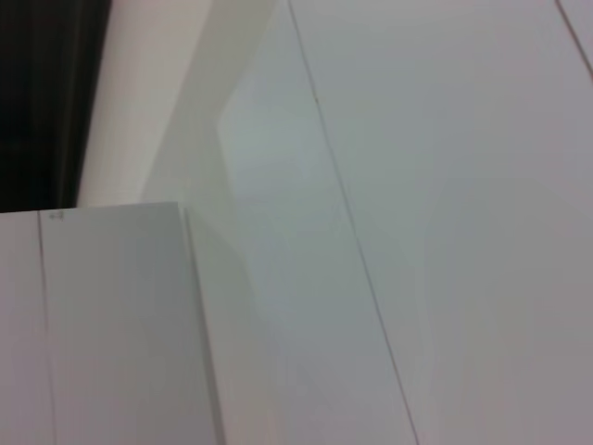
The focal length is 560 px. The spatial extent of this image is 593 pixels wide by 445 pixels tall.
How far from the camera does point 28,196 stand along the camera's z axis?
411.5 cm

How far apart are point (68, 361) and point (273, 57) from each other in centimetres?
86.1

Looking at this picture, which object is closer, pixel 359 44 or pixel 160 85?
pixel 359 44

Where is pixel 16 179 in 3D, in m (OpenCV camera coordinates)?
(-2.063, -0.322, 4.082)

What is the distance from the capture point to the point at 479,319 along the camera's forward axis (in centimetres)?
52.4

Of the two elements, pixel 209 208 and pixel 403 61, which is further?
pixel 209 208

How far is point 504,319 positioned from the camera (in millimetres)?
499

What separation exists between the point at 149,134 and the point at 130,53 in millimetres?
307

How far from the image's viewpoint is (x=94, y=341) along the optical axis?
1.312 m

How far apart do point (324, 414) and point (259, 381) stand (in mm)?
238

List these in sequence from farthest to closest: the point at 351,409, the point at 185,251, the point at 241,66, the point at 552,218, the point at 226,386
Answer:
the point at 185,251, the point at 226,386, the point at 241,66, the point at 351,409, the point at 552,218

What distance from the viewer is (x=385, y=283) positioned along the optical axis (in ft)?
2.125

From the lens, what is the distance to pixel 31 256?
1378 millimetres

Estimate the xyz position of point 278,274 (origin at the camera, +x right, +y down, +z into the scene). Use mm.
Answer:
(-39, 82, 909)

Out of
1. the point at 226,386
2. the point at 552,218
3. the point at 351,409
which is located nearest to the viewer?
the point at 552,218

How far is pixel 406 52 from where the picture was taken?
0.584m

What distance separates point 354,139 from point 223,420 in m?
0.788

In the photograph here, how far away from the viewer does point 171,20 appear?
1.307m

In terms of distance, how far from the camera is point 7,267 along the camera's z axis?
1.352m

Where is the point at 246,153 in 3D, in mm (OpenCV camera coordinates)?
(-100, -125, 990)

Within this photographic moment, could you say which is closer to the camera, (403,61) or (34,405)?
(403,61)

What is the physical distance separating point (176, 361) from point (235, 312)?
313 mm

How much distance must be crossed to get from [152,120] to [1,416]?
0.812 metres
